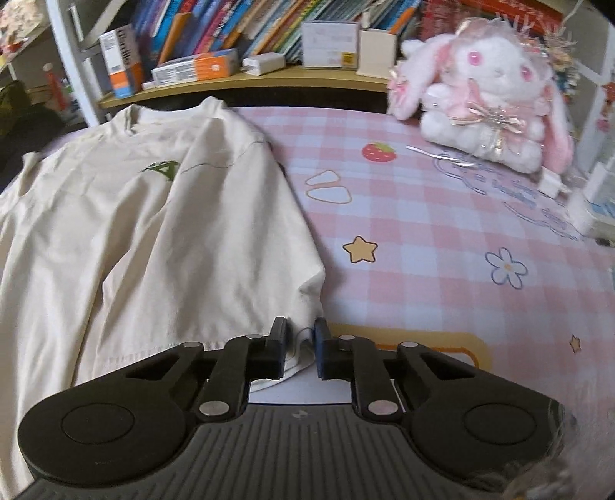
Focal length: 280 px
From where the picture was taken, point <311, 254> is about 19 cm away.
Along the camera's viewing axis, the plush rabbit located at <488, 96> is 22 cm out.
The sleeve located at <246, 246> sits 19 cm from the camera.
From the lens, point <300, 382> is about 15 cm away.
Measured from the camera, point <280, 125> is 33 cm away.
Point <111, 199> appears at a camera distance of 26 cm.
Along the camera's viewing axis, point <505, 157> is 24 cm out.
